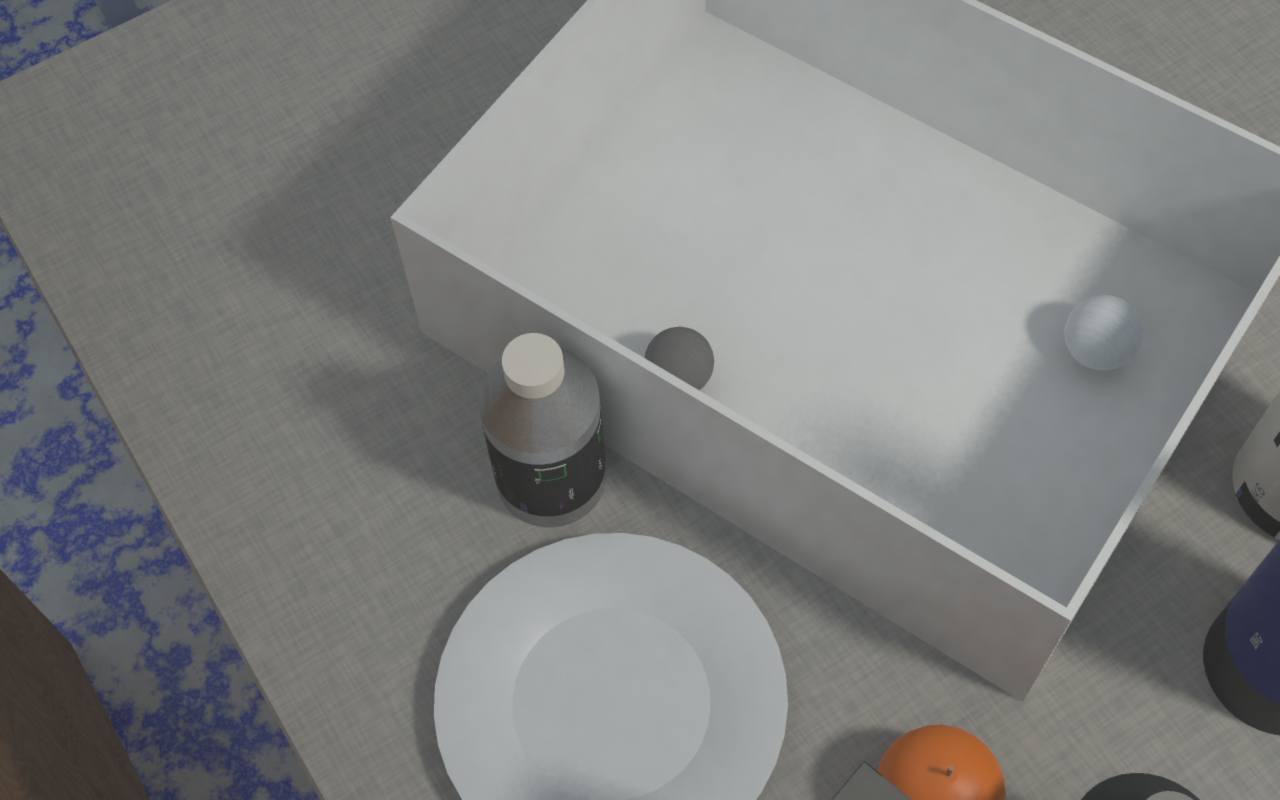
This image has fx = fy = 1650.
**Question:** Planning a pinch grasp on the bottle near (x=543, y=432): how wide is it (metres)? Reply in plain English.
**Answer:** A grasp on the bottle near (x=543, y=432) requires a jaw opening of about 0.060 m.

